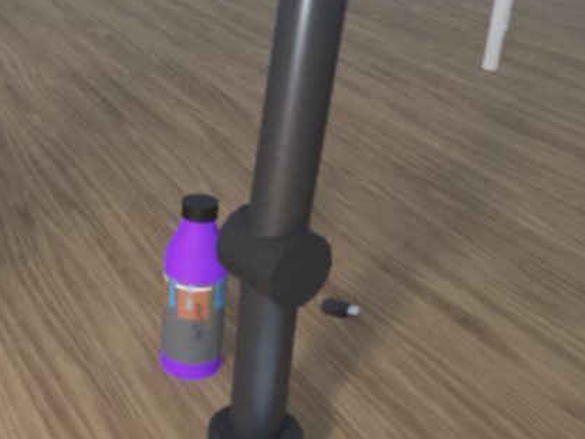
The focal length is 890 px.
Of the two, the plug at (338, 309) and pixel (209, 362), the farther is the plug at (338, 309).
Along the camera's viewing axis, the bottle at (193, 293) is 72.0 centimeters out.
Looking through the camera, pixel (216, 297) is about 73.1 centimeters away.
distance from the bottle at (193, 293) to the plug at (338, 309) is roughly 19.7 centimeters
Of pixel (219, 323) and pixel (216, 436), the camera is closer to pixel (216, 436).
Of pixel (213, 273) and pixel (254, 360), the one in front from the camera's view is pixel (254, 360).
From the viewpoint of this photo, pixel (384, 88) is 161.1 centimeters away.
